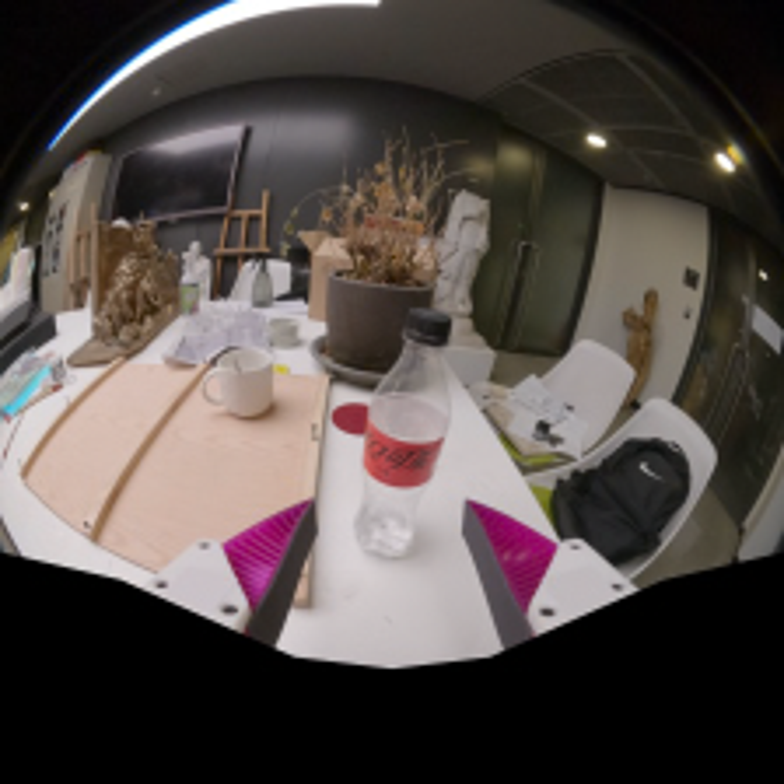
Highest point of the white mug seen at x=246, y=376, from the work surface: 87 mm
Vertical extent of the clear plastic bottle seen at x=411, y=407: 238 mm
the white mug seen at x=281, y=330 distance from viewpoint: 690 mm
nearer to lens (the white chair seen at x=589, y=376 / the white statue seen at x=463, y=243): the white chair
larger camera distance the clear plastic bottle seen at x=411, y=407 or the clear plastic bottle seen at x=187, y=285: the clear plastic bottle seen at x=187, y=285
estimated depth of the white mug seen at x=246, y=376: 404 mm
